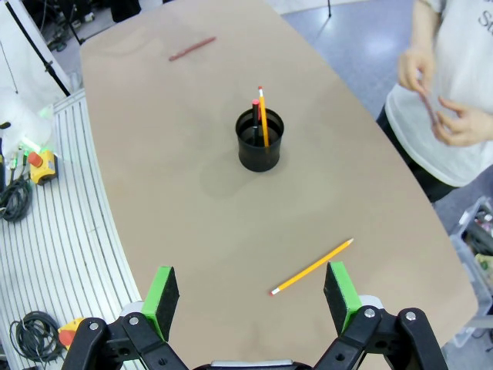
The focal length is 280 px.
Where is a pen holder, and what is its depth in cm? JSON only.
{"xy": [259, 158], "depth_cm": 49.4}
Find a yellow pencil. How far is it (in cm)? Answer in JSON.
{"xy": [291, 280], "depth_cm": 46.5}
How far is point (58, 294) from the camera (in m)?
0.591
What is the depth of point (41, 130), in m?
0.712
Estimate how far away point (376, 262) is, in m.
0.474
